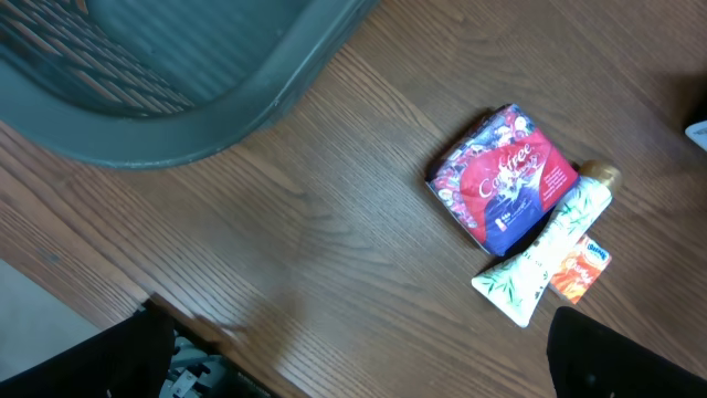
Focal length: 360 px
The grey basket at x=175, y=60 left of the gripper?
yes

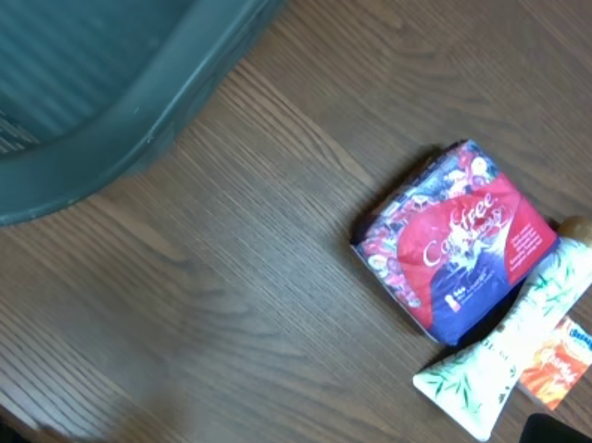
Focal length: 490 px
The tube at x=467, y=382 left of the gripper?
no

